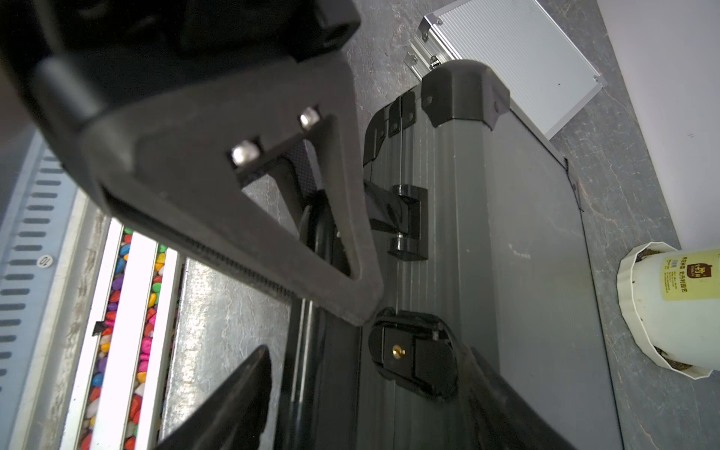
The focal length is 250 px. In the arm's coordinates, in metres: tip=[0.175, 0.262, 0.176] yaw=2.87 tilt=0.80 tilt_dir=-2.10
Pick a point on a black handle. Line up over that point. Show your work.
Black handle: at (303, 389)
Spot straight below the gripper: (320, 324)
Gap right in the picture ≈ -0.022 m
Gap up in the picture ≈ -0.008 m
Picture right, in the arm's axes = (cos(yaw), sin(yaw)) = (cos(2.87), sin(2.87)) = (-0.963, 0.268)
Picture up, in the arm's axes = (-sin(yaw), cos(yaw)) = (-0.268, -0.963)
Move = gap right × picture right + gap up × picture up = -0.022 × (-0.963, 0.268) + (-0.008) × (-0.268, -0.963) = (0.023, 0.002) m
Goal = tip + move = (0.175, 0.262) + (0.023, 0.002) = (0.198, 0.264) m
Distance to move = √(0.023² + 0.002²) = 0.023 m
Lined up already (within 0.02 m)? 0.023 ≥ 0.02, so no
